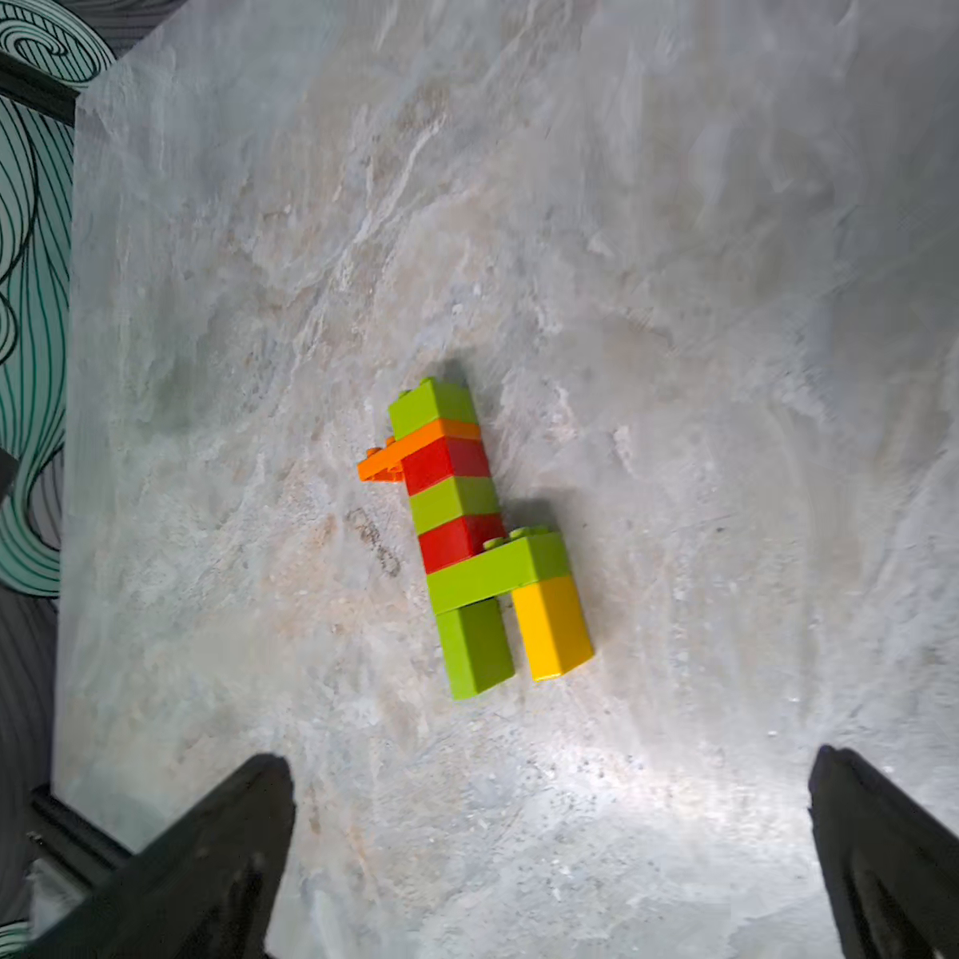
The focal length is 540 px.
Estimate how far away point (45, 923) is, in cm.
56.9
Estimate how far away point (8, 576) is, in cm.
57.5
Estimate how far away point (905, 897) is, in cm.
7.5
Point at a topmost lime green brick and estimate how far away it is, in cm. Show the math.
Pixel: (438, 401)
Edge pixels: (389, 413), (470, 396)
Span in the image = sqrt((470 - 389)**2 + (413 - 396)**2) = 83 px
Actual span ~ 4.2 cm
Depth = focal length * actual span / span in the image = 540 * 4.2 / 83 = 27.3 cm
